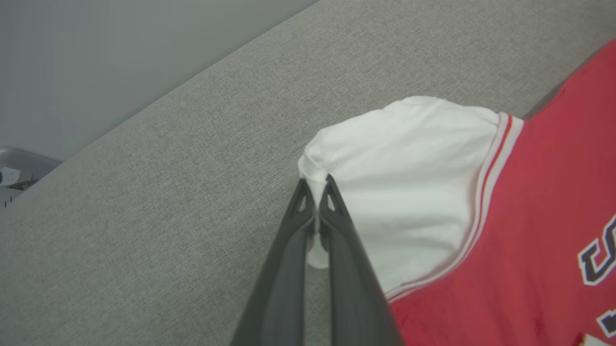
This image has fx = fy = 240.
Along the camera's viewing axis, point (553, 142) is 0.16 m out.
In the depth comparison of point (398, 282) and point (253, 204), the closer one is point (398, 282).
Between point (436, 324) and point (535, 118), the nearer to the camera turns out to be point (436, 324).
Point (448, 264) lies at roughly 0.15 m from the camera.
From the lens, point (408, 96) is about 0.19 m away.
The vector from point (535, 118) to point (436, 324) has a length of 0.17 m.
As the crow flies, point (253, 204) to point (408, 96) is 0.15 m.
